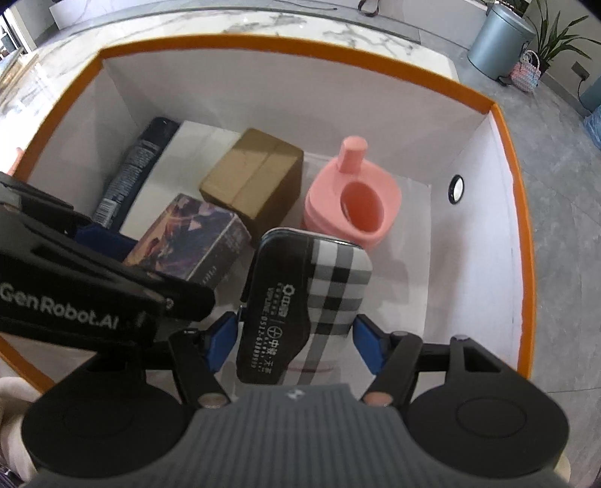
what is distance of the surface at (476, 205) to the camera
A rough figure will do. Approx. 0.16 m.
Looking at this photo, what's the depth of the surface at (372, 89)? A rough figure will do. Approx. 0.16 m.
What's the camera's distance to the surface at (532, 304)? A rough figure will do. Approx. 0.10 m.
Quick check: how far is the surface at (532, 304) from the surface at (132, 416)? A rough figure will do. Approx. 0.15 m.
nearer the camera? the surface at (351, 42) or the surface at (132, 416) The surface at (132, 416).
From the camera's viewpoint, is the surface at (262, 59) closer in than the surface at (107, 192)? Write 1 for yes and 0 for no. 1
